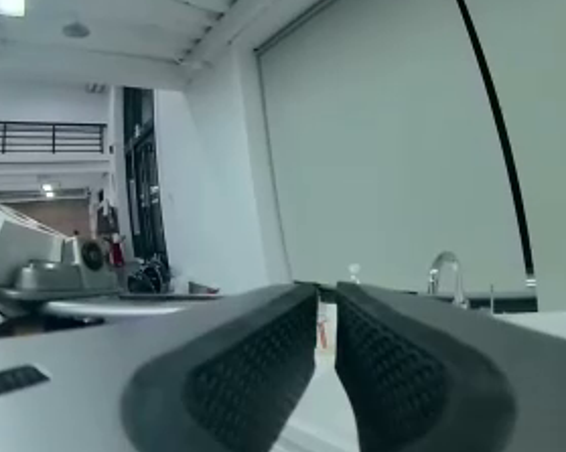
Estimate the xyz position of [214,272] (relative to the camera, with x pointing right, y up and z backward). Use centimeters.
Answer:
(-73.8, -51.2, -339.6)

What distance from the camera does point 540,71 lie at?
0.97 metres

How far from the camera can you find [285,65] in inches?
88.60

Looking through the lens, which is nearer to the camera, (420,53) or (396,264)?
(420,53)

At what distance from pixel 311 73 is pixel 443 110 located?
1065mm

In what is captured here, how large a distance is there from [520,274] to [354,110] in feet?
4.52

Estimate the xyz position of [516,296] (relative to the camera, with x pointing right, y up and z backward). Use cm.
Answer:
(117.5, -44.0, -137.1)

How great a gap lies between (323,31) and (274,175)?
1.26 metres

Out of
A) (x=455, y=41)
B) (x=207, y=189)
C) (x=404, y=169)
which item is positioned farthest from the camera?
(x=207, y=189)

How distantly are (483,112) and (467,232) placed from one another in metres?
0.64

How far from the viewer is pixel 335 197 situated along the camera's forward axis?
2147 mm

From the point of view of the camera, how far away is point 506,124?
1174 mm

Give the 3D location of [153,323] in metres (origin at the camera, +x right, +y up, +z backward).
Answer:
(-0.033, -0.026, -0.080)

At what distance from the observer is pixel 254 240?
2673mm

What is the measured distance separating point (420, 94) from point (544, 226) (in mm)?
949

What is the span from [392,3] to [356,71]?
0.51 metres

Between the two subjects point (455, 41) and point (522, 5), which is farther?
point (455, 41)

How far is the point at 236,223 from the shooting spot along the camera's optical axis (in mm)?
2862

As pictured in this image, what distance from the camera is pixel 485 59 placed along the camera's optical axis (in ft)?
3.76

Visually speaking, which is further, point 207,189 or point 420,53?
point 207,189

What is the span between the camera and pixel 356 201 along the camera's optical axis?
2018 millimetres

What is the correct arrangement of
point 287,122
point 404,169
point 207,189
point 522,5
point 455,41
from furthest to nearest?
point 207,189 > point 287,122 > point 404,169 > point 455,41 > point 522,5

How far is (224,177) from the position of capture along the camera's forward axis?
2.88 m
